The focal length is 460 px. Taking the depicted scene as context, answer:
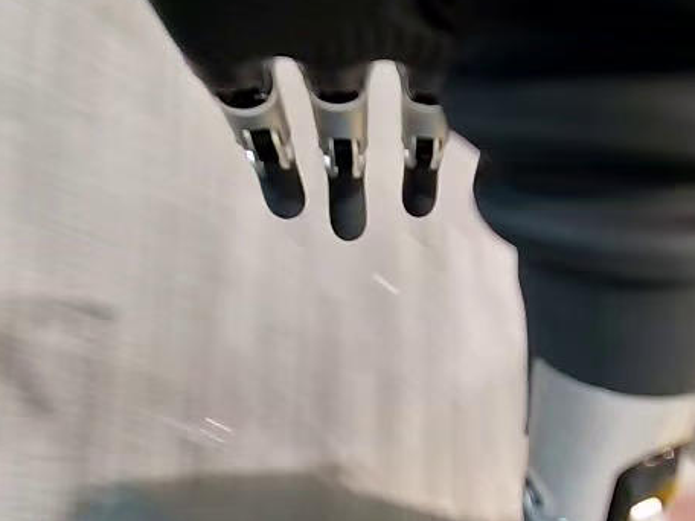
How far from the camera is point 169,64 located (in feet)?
2.124

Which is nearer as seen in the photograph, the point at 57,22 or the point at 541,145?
the point at 541,145

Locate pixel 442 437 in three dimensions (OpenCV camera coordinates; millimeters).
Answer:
(177, 328, 812)

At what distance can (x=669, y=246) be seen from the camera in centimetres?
6.5

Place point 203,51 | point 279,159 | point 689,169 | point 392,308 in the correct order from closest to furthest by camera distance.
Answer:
1. point 689,169
2. point 203,51
3. point 279,159
4. point 392,308

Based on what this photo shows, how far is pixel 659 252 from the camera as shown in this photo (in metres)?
0.066

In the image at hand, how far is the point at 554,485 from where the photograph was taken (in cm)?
12.1

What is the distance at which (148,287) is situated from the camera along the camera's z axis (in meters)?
0.578

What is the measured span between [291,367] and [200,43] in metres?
0.617

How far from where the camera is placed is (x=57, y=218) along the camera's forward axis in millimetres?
542

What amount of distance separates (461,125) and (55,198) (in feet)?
1.897

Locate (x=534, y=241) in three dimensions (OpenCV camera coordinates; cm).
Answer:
(3.2, -0.3, 7.5)

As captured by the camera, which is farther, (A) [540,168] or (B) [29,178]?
(B) [29,178]

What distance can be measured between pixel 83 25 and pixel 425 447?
0.763 metres

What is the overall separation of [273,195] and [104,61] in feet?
1.777

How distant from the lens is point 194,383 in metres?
0.585

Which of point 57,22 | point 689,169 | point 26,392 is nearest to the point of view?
point 689,169

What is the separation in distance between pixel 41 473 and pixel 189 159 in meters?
0.391

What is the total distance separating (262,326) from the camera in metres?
0.653

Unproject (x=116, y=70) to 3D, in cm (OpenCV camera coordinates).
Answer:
(-26.7, -21.9, 60.8)

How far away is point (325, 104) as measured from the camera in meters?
0.125

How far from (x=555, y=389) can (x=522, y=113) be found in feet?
0.232

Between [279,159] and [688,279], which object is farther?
[279,159]
